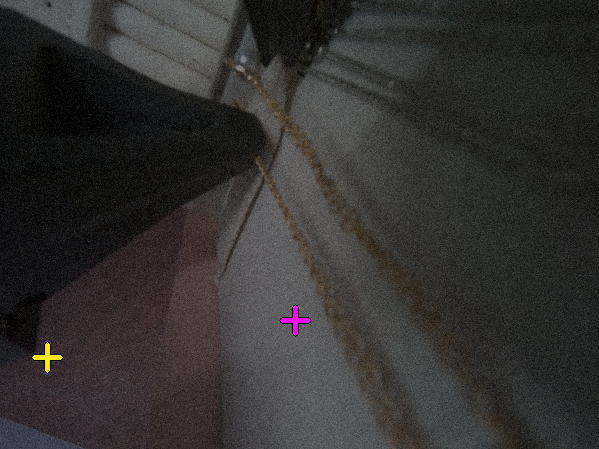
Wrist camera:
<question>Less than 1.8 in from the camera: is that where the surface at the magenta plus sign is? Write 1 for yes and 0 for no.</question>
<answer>0</answer>
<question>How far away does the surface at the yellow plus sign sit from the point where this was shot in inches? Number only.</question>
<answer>12.6</answer>
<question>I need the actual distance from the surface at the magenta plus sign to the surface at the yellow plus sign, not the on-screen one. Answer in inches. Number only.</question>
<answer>17.3</answer>
